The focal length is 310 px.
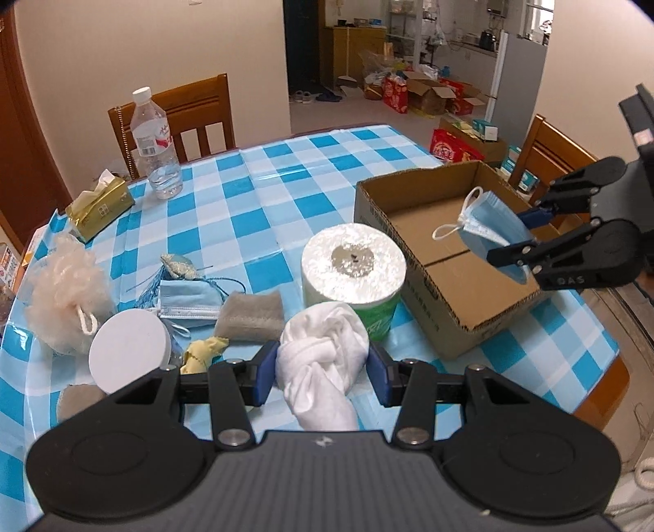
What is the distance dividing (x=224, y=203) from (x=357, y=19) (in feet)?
13.02

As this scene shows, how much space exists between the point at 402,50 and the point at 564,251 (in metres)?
4.39

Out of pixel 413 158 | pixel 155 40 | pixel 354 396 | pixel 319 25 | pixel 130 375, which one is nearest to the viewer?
pixel 130 375

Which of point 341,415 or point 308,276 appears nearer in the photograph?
point 341,415

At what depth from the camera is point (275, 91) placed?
187.8cm

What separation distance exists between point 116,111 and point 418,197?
0.89 metres

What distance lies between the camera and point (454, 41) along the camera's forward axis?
10.829 feet

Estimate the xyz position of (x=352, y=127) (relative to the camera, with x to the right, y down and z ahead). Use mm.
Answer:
(73, -380, 720)

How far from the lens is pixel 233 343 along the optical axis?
0.34 metres

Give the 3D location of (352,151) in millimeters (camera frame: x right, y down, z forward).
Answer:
(62, -271, 630)

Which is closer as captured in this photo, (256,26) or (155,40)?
(155,40)

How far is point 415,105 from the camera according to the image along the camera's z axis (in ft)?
9.30

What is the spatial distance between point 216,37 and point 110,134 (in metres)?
0.96

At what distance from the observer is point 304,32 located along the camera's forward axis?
3.00 meters

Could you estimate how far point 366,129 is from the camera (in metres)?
0.71

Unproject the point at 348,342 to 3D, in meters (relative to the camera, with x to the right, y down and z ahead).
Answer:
(0.012, 0.032, 0.141)

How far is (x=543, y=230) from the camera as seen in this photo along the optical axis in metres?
0.38

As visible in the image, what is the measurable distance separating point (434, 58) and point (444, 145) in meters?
3.07

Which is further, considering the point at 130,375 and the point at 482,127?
the point at 482,127

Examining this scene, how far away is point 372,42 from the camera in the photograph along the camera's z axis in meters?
3.00

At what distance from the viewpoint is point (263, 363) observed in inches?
4.67

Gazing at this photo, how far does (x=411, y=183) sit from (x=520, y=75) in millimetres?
2008

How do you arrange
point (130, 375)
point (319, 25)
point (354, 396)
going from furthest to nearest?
point (319, 25), point (354, 396), point (130, 375)
